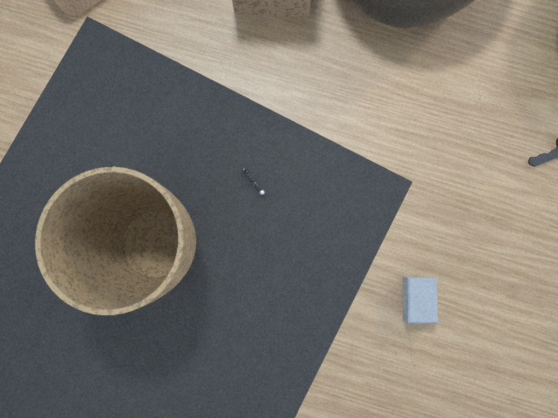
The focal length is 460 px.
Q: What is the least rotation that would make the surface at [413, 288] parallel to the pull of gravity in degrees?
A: 87 degrees
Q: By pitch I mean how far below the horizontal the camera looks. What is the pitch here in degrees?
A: 84 degrees
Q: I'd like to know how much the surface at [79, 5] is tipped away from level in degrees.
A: 90 degrees
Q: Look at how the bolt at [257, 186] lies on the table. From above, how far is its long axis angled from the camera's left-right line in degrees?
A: 52 degrees
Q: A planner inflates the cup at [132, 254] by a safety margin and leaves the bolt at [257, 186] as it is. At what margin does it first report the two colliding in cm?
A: 5.7cm
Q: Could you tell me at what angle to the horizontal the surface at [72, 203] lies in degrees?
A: 88 degrees
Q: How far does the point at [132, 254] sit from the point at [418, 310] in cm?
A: 21.4cm
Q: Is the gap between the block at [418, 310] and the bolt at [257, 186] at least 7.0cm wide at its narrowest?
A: yes
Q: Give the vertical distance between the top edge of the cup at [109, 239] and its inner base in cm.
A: 9.5cm
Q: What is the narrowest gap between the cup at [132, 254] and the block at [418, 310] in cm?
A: 15.5cm
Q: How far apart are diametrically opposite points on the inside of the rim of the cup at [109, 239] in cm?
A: 7.5cm
